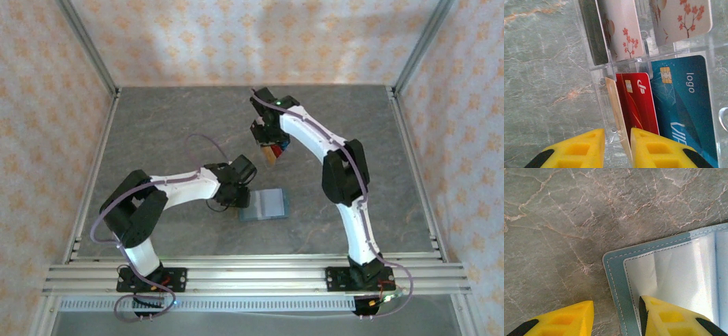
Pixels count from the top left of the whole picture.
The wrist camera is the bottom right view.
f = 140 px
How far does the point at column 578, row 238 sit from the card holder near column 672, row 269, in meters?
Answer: 0.067 m
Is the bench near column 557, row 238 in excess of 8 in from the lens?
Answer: no
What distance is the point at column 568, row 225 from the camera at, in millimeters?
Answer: 82 mm
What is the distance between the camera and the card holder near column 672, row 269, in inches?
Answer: 3.8 in
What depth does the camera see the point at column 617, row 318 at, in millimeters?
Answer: 101 mm
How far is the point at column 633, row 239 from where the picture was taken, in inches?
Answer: 3.5 in
